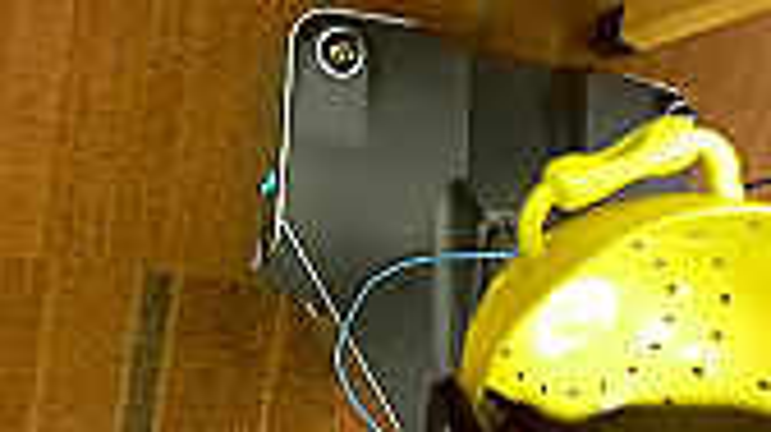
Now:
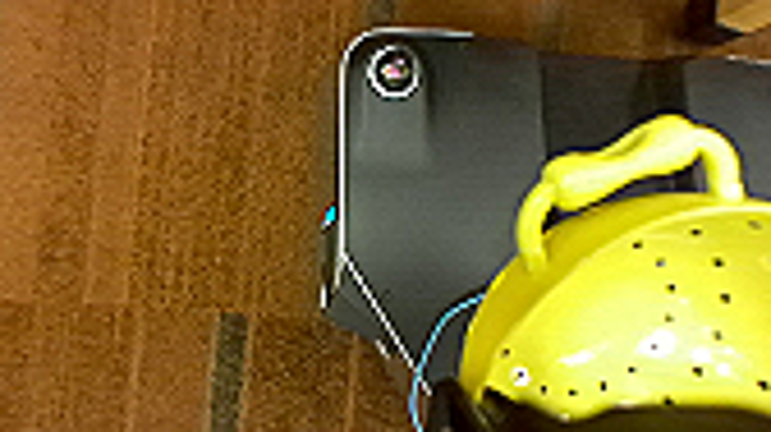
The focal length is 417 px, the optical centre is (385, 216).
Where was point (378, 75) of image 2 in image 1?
[324, 53]
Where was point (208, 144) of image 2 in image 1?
[137, 97]
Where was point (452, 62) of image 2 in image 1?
[393, 48]
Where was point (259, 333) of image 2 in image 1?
[185, 291]
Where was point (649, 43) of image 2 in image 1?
[565, 49]
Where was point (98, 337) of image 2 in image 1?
[4, 291]
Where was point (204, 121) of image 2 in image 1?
[133, 72]
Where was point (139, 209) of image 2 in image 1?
[56, 158]
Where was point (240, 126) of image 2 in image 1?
[174, 81]
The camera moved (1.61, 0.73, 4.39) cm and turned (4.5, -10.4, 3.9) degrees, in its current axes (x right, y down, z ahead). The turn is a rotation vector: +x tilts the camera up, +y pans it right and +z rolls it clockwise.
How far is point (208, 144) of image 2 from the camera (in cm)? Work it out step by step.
Same point in image 1: (137, 97)
Lens distortion: small
With the camera's turn undone = (137, 97) rotated by (-4.5, 10.4, -3.9) degrees = (228, 153)
Parallax in x = 228 - 208 = 20 px
Pixels from centre = 228 - 385 = -157 px
Depth = (focal length * move right - pixels from centre * move ahead) / parallax = (417 * 1.61 - (-157) * 4.39) / 20 = (671.37 - (-689.23)) / 20 = 1360.6 / 20 = 68.0 cm
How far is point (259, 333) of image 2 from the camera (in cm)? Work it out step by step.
Same point in image 1: (185, 291)
Lens distortion: small
With the camera's turn undone = (185, 291) rotated by (-4.5, 10.4, -3.9) degrees = (275, 330)
Parallax in x = 275 - 259 = 16 px
Pixels from centre = 275 - 385 = -110 px
Depth = (focal length * move right - pixels from centre * move ahead) / parallax = (417 * 1.61 - (-110) * 4.39) / 16 = (671.37 - (-482.9)) / 16 = 1154.27 / 16 = 72.1 cm
